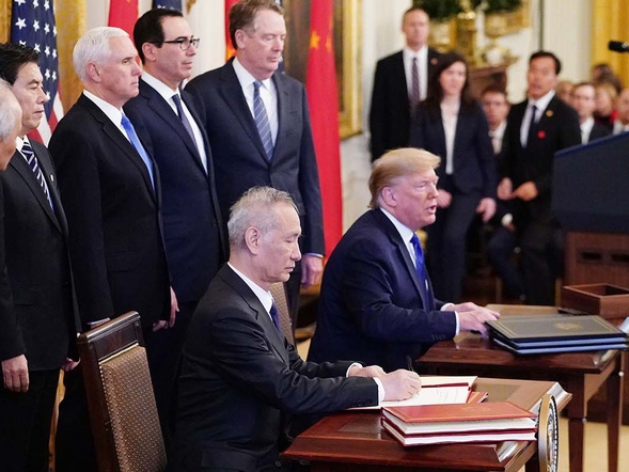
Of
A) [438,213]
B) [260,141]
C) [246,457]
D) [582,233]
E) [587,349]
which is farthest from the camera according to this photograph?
[438,213]

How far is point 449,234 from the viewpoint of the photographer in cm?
747

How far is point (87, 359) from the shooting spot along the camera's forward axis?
2.92 meters

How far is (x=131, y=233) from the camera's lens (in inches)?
162

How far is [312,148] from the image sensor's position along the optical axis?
16.6 feet

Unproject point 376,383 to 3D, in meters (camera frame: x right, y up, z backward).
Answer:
(0.15, -0.36, -3.02)

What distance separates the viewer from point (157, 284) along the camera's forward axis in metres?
4.19

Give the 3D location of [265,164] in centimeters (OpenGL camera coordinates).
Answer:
(-19, 28, -482)

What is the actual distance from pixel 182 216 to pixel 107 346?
4.80 feet

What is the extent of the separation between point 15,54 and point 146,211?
0.85 metres

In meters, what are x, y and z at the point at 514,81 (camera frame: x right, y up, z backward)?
(1.97, 1.52, -12.09)

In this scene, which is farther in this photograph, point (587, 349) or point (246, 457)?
point (587, 349)

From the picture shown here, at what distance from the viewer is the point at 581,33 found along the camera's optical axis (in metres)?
13.2

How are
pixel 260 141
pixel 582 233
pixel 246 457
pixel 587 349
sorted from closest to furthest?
pixel 246 457 < pixel 587 349 < pixel 260 141 < pixel 582 233

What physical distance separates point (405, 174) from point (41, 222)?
1.25 metres

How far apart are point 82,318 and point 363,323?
2.99 ft

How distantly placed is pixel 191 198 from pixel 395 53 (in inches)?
156

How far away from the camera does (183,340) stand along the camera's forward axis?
4.48 m

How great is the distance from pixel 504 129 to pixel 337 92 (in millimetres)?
1170

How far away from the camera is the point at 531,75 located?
26.3 feet

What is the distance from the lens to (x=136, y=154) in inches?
161

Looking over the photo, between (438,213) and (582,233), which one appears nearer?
(582,233)

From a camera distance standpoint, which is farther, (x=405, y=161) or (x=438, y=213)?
(x=438, y=213)
